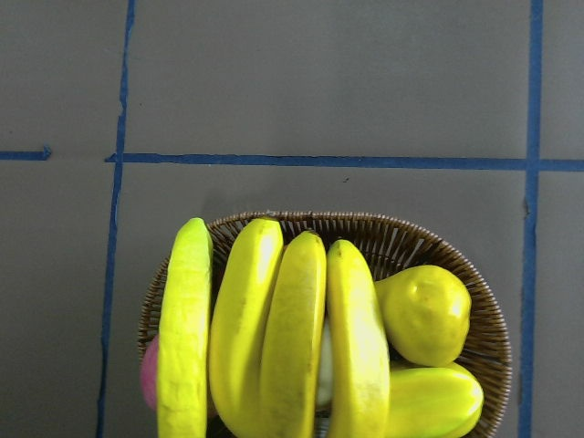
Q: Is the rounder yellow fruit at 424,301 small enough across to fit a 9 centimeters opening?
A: Yep.
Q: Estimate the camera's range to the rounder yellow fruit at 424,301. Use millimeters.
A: 300
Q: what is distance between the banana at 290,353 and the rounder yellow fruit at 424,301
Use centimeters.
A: 10.2
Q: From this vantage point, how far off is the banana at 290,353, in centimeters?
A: 29.2
